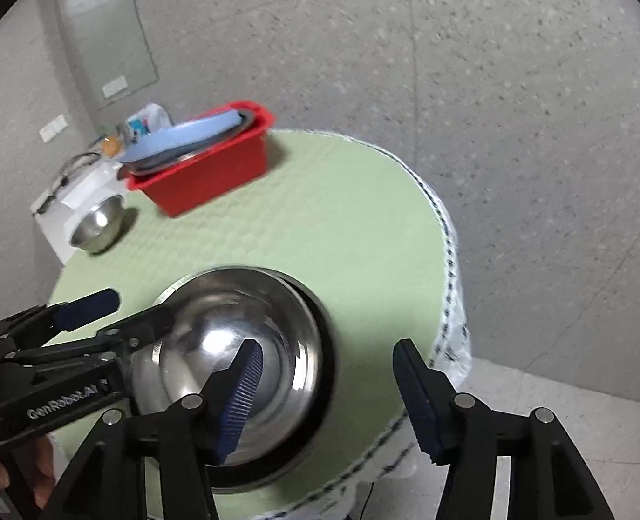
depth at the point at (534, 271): 60.5 centimetres
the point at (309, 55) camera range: 50.4 centimetres
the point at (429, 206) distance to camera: 29.7 centimetres
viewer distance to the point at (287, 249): 29.0 centimetres
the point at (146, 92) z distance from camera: 80.3 centimetres
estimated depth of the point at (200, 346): 18.0 centimetres
